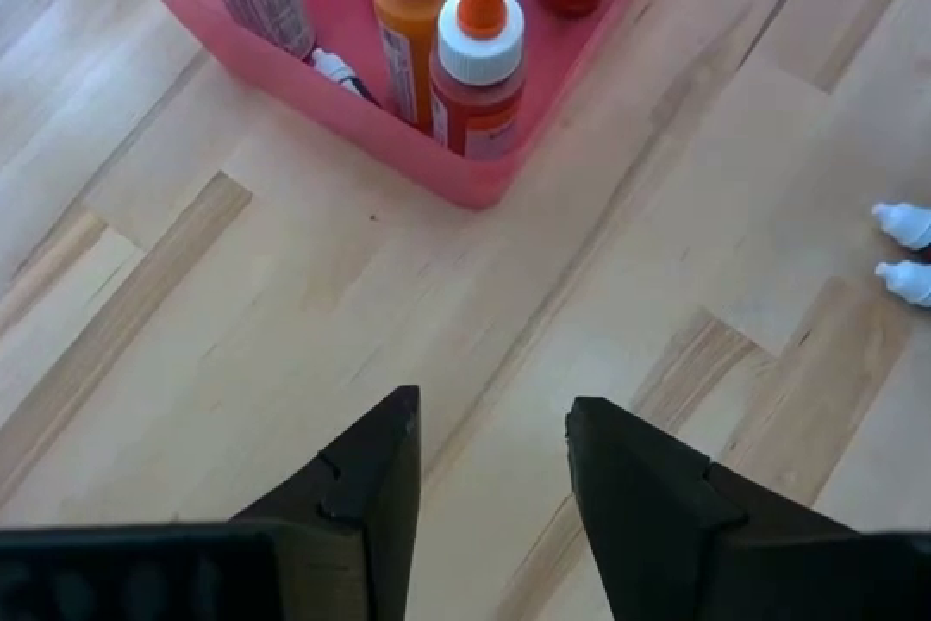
In the gripper's forward direction, the gap from the tips to the red tray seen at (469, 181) measures 13.4 cm.
The alignment correction needed for the white cap seen at (481, 61) in the tool frame is 0.0 cm left and 7.0 cm up.
To face the red tray head-on, the hand should translate 0.2 cm left and 2.9 cm up.
The forward offset of the white cap seen at (481, 61) from the gripper's fingertips along the tool axis is 9.1 cm.
